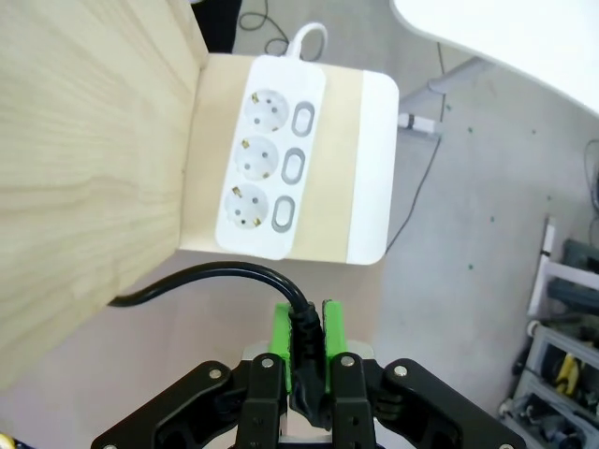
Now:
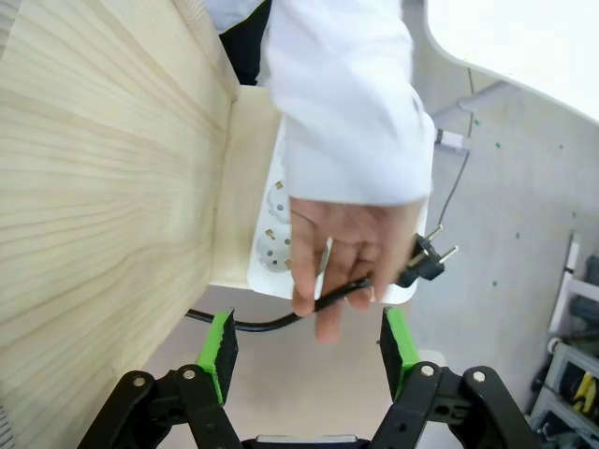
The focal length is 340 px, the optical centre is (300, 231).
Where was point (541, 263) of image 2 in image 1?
[517, 246]
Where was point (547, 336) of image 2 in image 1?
[527, 319]
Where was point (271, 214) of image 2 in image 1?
[239, 173]
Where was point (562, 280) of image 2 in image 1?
[539, 263]
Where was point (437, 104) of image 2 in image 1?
[408, 88]
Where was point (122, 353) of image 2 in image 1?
[82, 280]
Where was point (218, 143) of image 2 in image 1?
[186, 104]
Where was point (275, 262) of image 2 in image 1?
[243, 221]
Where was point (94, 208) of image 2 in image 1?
[62, 117]
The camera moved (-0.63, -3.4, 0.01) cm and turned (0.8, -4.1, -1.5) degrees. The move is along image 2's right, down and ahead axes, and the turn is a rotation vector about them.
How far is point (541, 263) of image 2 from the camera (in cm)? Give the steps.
In image 1: (517, 246)
Lens distortion: too large to triangulate
Estimated depth ≈ 135.0 cm
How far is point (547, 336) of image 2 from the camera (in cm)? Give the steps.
In image 1: (527, 319)
Lens distortion: too large to triangulate
Estimated depth ≈ 138.7 cm
